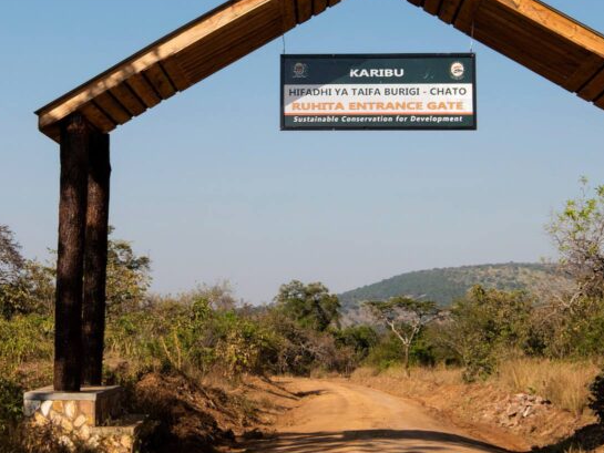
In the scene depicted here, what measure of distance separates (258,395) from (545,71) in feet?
41.5

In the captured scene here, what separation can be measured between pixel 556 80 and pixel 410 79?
2.11 m

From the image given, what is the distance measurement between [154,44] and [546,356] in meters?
19.6

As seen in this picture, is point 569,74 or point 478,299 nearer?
point 569,74

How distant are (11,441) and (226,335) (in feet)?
52.6

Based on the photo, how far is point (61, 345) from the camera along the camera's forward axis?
11.8 m

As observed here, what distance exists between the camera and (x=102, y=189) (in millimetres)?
12725

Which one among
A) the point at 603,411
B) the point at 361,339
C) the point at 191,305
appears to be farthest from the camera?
the point at 361,339

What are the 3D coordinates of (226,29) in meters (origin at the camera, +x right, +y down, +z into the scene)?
(-0.96, -2.52, 11.85)

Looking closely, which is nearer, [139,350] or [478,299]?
[139,350]

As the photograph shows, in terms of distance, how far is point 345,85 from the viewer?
12.4 metres

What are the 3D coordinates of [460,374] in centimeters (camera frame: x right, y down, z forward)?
(479, 448, 2921)

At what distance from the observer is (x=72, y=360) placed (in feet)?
38.6

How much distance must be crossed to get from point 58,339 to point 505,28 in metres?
7.00

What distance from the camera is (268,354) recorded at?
34.4 metres

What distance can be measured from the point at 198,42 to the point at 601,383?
8813mm

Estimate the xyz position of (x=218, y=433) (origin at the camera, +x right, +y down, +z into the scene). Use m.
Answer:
(-1.35, 3.32, 15.30)

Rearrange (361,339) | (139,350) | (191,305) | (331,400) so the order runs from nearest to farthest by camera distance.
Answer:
(139,350) → (331,400) → (191,305) → (361,339)

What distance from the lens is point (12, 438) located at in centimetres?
1071

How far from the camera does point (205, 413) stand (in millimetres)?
16047

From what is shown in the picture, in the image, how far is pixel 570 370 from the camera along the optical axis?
21.1 meters

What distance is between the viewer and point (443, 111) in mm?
12329

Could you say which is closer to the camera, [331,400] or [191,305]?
[331,400]
